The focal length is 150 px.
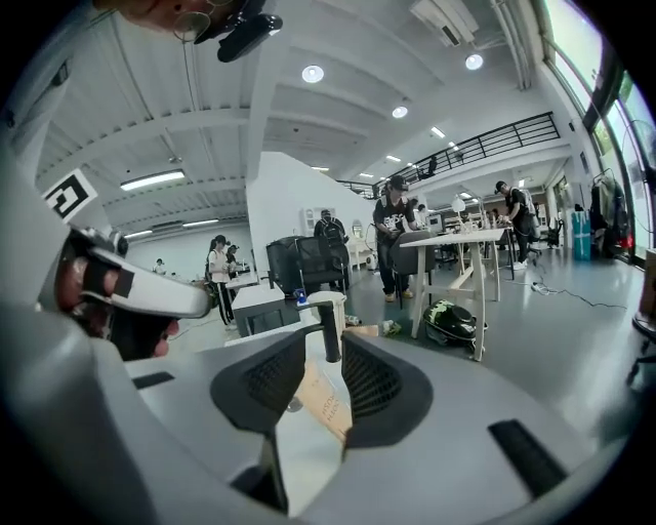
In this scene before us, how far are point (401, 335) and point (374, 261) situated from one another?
292.1 centimetres

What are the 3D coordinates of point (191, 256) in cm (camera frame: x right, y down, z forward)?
(-434.0, -6.9, 403.5)

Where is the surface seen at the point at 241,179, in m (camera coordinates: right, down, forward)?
(-1.848, -1.717, 2.901)

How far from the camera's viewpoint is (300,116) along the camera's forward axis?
4.238 m

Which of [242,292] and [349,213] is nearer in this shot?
[242,292]

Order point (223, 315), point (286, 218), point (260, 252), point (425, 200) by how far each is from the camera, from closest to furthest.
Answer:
point (223, 315) → point (260, 252) → point (286, 218) → point (425, 200)

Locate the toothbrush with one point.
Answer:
[322,403]

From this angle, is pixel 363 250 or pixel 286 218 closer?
pixel 286 218

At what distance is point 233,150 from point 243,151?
16.7 cm

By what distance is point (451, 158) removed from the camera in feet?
12.517

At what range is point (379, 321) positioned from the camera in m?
1.394

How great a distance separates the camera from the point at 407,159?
560.2 cm

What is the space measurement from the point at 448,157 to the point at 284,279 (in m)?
6.332

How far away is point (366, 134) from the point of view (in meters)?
5.658

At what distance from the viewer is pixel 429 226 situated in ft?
11.246

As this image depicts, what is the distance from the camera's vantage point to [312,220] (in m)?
3.884

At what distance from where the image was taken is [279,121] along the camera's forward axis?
13.874 feet

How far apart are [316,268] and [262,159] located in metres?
3.188
